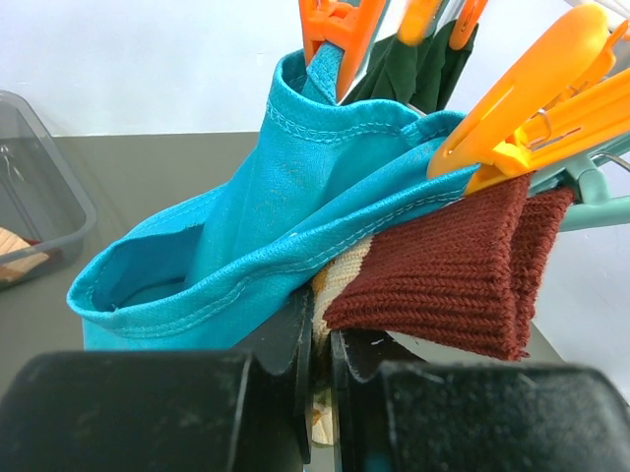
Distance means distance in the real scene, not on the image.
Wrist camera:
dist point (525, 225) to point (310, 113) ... 6.7 cm.
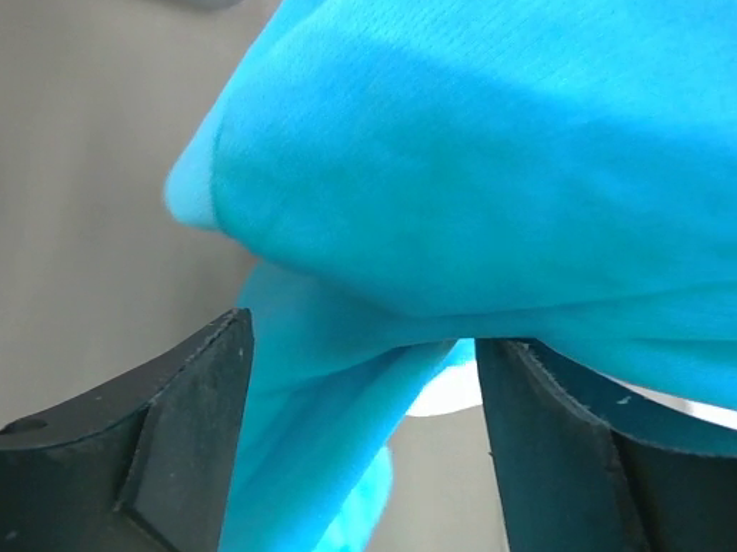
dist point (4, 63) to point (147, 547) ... 34.3 cm.
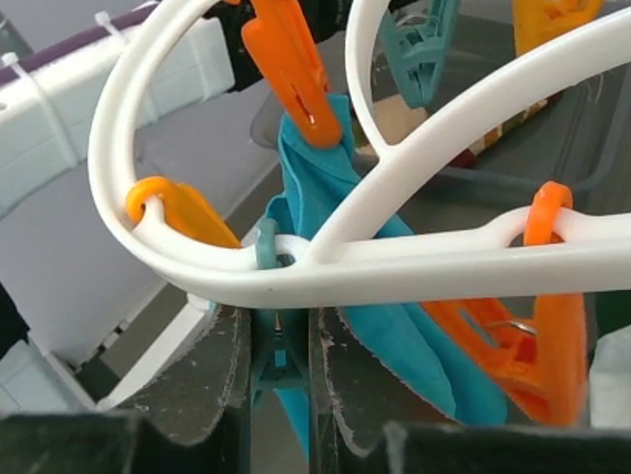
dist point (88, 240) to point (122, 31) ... 46.6 cm.
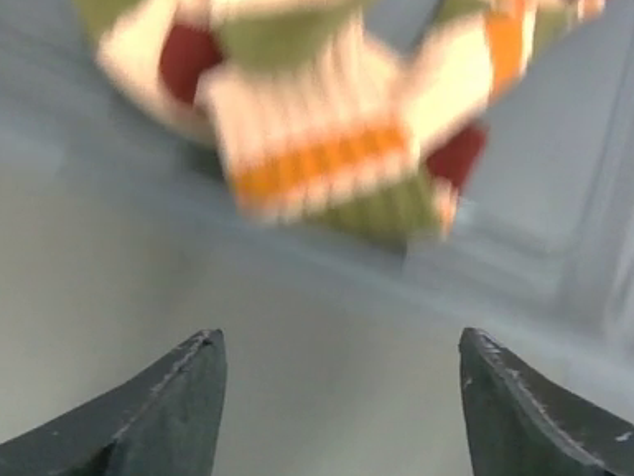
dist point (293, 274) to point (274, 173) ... 5.3 cm.
